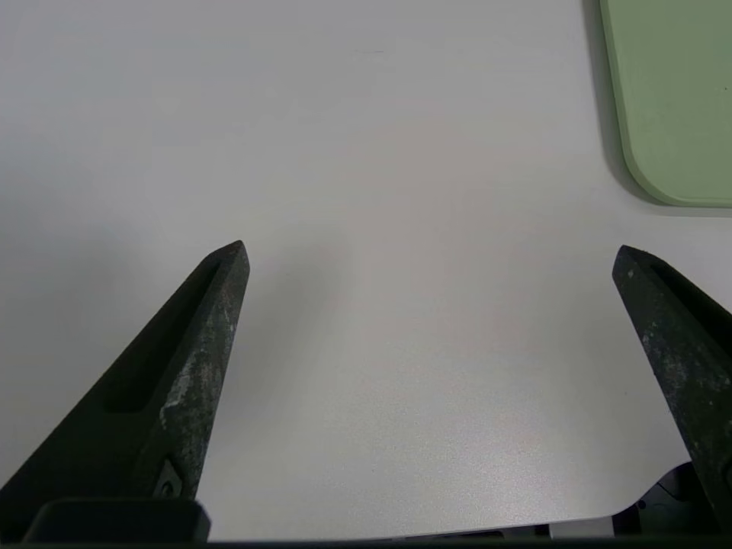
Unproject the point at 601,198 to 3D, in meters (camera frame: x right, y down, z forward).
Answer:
(0.138, -0.045, 0.280)

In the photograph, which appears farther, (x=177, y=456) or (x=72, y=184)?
(x=72, y=184)

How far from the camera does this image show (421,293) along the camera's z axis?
0.256 meters

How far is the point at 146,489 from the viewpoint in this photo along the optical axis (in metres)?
0.072

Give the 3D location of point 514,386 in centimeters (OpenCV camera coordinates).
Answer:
(7.7, 5.7, 24.8)

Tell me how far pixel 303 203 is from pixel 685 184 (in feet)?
0.752

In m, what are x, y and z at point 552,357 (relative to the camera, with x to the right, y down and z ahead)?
(0.099, 0.044, 0.254)

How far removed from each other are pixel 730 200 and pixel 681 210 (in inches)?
1.29

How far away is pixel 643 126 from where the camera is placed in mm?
293

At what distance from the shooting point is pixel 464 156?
27.7 cm

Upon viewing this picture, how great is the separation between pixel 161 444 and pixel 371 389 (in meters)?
0.170

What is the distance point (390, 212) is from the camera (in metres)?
0.265

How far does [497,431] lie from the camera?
24.2cm

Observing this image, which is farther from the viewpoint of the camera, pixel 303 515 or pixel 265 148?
pixel 265 148

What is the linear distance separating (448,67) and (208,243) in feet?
0.565

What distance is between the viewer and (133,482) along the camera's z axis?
0.068 metres

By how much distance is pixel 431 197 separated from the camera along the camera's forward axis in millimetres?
269

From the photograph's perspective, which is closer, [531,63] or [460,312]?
[460,312]

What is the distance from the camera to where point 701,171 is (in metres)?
0.290

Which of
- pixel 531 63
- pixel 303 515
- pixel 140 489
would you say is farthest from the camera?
pixel 531 63

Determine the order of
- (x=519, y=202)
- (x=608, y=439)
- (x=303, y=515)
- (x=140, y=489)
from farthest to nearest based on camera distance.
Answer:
1. (x=519, y=202)
2. (x=608, y=439)
3. (x=303, y=515)
4. (x=140, y=489)

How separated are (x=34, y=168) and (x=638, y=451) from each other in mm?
339

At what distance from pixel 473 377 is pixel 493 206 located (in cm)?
9.5
